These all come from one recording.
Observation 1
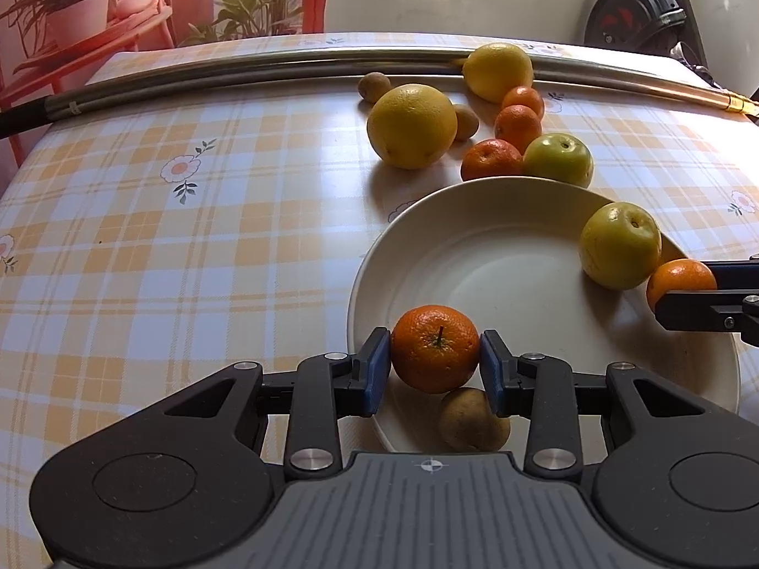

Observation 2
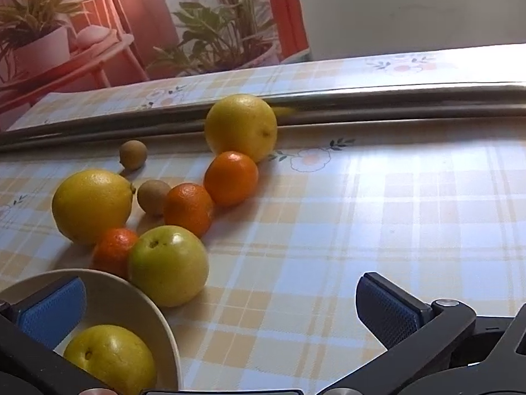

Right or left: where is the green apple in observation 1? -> right
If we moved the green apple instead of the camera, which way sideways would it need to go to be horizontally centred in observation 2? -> right
